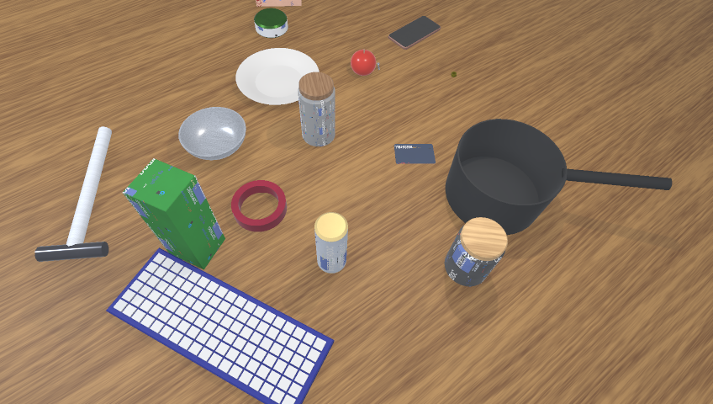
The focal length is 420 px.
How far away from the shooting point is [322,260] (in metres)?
0.72

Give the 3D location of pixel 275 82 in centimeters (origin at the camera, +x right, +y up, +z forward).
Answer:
(-19.5, 28.8, 101.1)

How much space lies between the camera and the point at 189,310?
69.7 centimetres

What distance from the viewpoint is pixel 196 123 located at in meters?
0.90

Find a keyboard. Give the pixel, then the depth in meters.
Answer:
(223, 330), 0.683 meters

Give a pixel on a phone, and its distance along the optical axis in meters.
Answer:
[414,32], 1.129 meters

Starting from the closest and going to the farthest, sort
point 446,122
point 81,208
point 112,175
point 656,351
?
point 656,351 → point 81,208 → point 112,175 → point 446,122

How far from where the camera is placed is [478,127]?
0.83 metres

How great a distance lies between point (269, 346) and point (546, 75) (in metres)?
0.92

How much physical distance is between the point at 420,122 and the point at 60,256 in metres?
0.76

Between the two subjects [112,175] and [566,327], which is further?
[112,175]

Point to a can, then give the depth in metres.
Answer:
(331,241), 0.651 metres

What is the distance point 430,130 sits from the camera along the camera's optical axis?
956 millimetres

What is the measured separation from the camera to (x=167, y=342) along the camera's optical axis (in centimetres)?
67.1

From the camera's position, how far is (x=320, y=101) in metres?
0.80

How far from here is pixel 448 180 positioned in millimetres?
840

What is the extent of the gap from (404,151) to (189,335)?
551mm

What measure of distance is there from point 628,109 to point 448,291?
678mm

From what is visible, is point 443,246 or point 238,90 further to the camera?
point 238,90

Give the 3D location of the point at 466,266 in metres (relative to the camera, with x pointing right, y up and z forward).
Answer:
(0.181, -0.106, 0.696)
